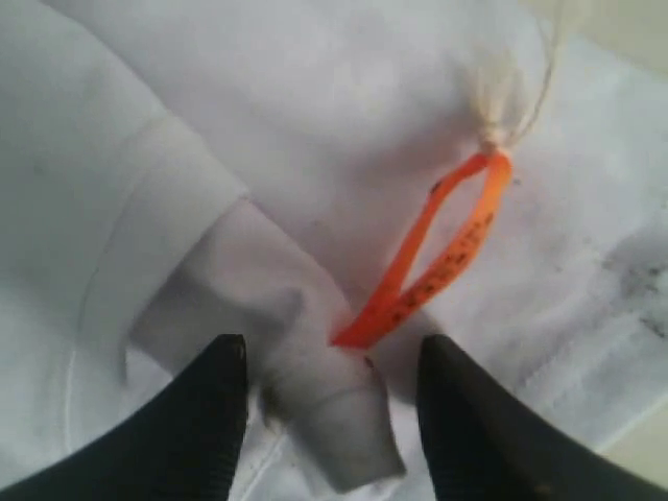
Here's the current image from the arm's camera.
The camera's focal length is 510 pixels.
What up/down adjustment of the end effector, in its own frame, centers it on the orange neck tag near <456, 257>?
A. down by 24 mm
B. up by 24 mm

B

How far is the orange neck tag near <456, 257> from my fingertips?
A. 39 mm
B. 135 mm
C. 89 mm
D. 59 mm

A

